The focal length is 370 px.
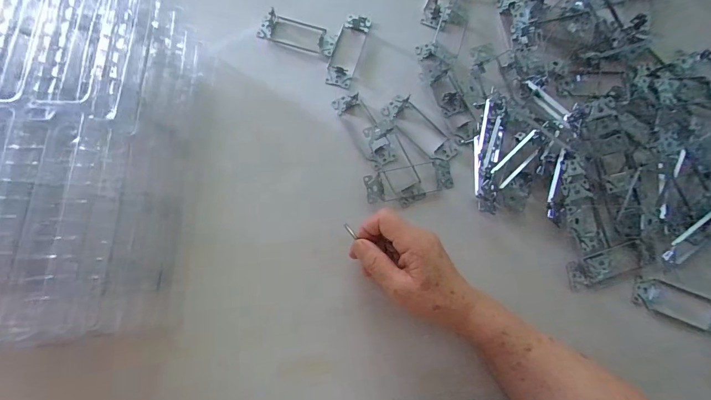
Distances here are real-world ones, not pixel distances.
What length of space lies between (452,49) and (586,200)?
0.793 ft

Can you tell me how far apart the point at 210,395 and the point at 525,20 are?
23.03 inches

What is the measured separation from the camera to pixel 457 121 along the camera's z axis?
0.468 meters

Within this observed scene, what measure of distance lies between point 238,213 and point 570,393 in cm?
39.0

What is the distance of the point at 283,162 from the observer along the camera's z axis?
0.462m

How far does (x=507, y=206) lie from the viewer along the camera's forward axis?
43.9 centimetres

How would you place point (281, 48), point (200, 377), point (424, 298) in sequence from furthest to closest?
point (281, 48) → point (200, 377) → point (424, 298)

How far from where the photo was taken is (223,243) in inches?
17.44

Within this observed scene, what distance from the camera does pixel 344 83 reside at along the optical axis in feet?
1.564

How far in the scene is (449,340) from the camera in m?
0.381

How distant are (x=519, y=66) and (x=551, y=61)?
45 millimetres

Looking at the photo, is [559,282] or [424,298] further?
[559,282]

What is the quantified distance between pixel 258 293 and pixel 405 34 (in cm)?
38.0

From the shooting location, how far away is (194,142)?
43.5cm

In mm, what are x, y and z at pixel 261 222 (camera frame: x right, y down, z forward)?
(-115, 27, 456)

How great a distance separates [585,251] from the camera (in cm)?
41.9

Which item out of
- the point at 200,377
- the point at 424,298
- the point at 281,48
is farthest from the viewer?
the point at 281,48

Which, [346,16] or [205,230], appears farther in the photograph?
[346,16]

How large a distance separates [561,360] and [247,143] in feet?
1.338

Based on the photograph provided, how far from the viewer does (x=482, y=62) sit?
1.517 ft

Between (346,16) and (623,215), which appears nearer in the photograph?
(623,215)

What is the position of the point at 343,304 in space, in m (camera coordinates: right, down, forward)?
(-0.014, 0.121, 0.432)

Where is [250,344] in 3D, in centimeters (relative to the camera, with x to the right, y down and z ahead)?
(-11.9, 16.4, 42.3)
